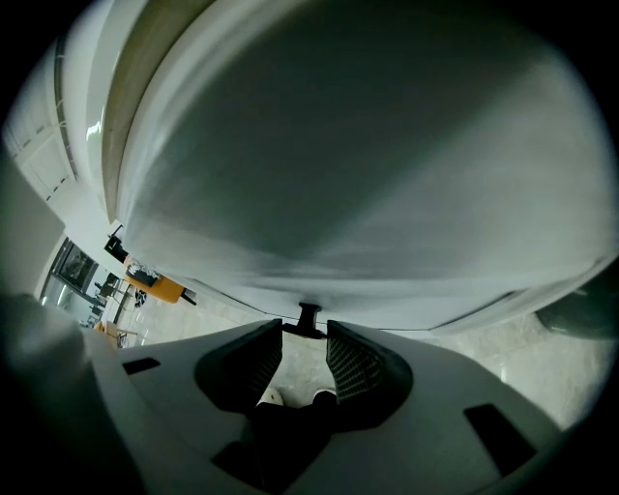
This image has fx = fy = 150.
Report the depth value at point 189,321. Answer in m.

Approximately 0.910 meters.

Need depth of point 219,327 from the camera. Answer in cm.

77.6 centimeters.

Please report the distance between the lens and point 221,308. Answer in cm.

Close to 84.1 centimeters.

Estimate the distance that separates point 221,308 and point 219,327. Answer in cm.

They're about 12.1 centimeters apart.

